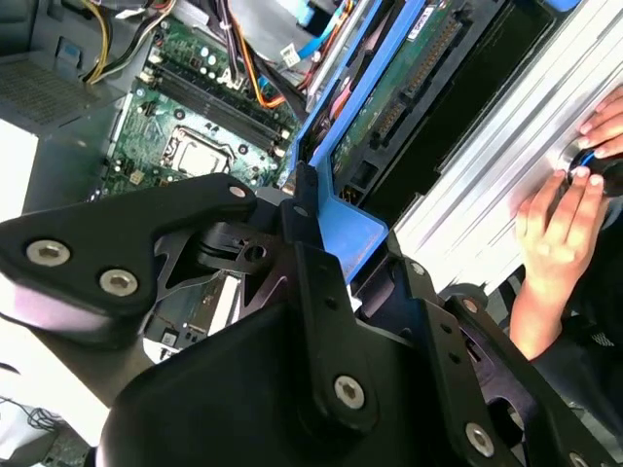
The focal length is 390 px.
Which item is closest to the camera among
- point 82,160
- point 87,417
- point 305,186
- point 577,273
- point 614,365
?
point 87,417

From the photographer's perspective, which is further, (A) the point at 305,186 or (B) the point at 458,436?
(A) the point at 305,186

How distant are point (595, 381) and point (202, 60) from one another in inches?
26.50

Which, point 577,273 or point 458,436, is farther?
point 577,273

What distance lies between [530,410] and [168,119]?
41.2 centimetres

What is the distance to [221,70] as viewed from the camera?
38.1cm

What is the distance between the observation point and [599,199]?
40.1cm

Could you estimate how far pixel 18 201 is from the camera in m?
0.30

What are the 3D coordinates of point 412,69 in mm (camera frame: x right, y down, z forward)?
(33, -53, 126)

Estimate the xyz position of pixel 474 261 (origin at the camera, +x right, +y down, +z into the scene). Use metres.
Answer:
(0.221, 0.040, 0.516)

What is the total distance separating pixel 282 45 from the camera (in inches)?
15.23

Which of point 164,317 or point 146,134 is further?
point 146,134

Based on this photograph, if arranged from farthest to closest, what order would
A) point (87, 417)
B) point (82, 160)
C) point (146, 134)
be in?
point (146, 134) > point (82, 160) > point (87, 417)

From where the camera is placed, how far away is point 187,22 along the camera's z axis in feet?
1.22

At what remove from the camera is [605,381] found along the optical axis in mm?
551

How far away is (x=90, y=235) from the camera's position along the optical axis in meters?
0.07

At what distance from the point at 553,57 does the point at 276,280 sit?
17.09 inches

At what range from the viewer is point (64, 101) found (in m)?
0.33

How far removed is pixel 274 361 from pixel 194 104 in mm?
377

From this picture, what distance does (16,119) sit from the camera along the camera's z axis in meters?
0.28

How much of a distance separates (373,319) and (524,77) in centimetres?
39.2

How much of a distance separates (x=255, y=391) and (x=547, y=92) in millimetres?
466

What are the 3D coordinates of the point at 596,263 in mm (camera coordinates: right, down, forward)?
(472, 53, 628)
